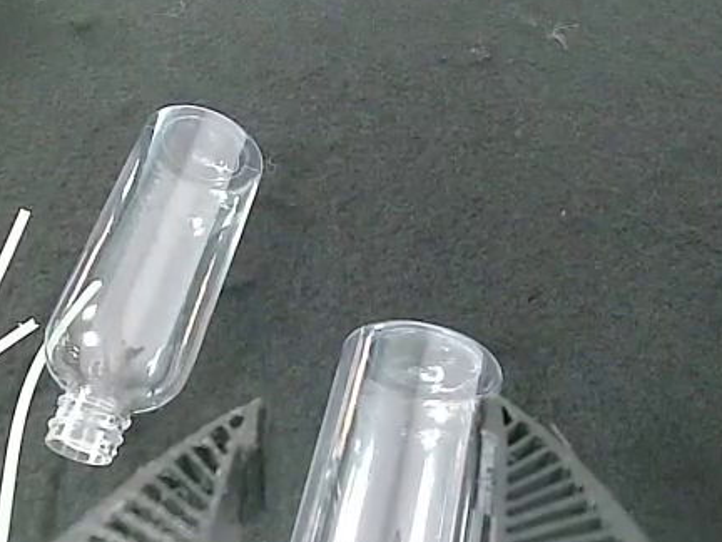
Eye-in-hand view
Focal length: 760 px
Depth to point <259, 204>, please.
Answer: around 25.0 cm
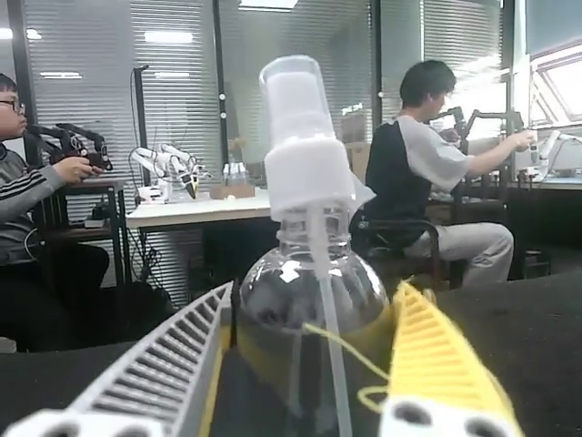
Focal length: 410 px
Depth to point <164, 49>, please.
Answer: around 242.8 cm
